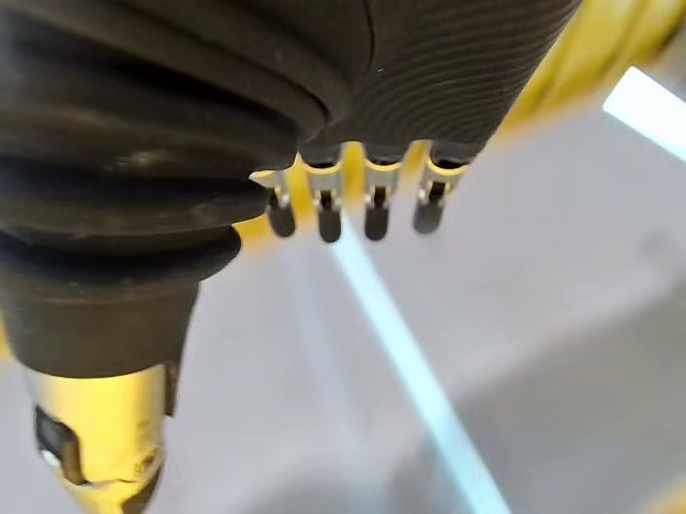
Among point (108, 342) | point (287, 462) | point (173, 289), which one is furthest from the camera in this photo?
point (287, 462)

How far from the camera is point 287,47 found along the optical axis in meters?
0.040

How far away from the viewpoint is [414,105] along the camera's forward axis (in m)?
0.061

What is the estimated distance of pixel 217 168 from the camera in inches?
1.88

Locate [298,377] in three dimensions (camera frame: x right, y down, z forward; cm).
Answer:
(-9.2, 25.1, 78.4)

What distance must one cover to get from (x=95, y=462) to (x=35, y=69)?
0.481 ft

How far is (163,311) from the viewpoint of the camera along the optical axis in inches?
2.59

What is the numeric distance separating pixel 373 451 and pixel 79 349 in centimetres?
71.8

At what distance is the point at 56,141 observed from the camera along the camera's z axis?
0.036 m

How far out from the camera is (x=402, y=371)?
0.774m

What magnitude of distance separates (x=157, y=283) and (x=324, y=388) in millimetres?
763

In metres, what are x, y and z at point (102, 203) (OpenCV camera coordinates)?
(-0.029, -0.009, 0.040)

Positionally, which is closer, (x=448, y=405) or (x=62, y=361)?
(x=62, y=361)

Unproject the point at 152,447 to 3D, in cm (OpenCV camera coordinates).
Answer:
(-7.7, 7.2, 13.5)

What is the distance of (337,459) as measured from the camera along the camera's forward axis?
0.690m

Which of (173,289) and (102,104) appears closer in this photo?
(102,104)

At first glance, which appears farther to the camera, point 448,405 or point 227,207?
point 448,405

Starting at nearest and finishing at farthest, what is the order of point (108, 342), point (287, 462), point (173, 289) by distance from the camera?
point (173, 289) → point (108, 342) → point (287, 462)

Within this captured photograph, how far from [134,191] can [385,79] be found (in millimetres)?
43

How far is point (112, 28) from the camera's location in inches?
1.24

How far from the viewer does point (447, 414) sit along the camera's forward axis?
715 mm

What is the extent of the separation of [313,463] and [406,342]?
1.122 ft

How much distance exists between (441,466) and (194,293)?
2.464 feet
